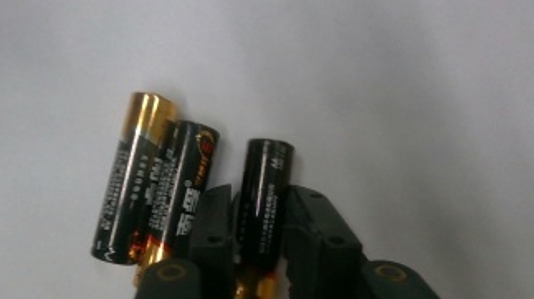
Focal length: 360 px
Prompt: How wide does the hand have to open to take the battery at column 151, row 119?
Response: 0.5 in

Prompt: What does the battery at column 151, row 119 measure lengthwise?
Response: 1.9 in

